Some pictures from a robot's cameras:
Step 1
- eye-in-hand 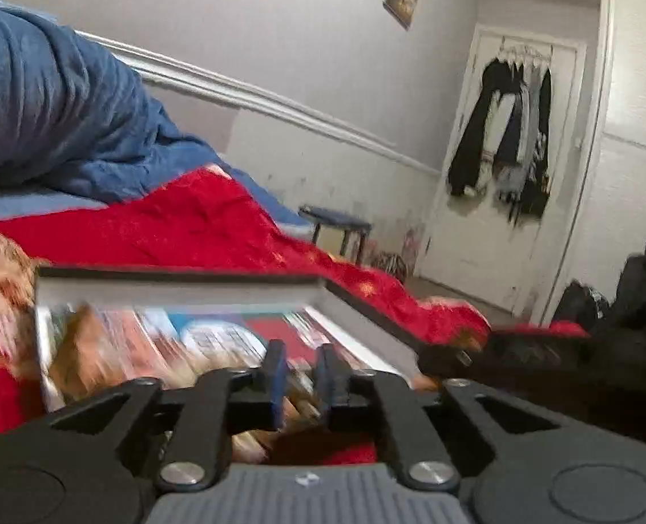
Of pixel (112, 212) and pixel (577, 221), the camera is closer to pixel (112, 212).
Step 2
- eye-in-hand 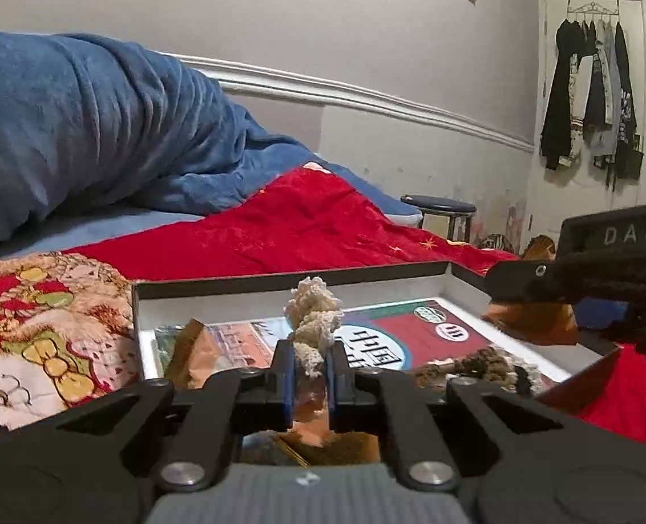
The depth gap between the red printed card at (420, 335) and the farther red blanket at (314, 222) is 1 foot.
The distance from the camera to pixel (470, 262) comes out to 2 feet.
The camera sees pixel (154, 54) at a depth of 2 feet.
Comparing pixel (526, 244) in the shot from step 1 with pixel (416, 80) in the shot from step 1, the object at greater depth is pixel (526, 244) in the shot from step 1.
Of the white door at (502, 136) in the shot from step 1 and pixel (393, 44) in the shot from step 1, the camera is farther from the white door at (502, 136) in the shot from step 1.
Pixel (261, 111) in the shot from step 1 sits 5 feet from the camera.
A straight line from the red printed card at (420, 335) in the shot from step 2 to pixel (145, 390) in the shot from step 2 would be 1 foot long.
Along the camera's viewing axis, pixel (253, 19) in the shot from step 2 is 4 feet out.
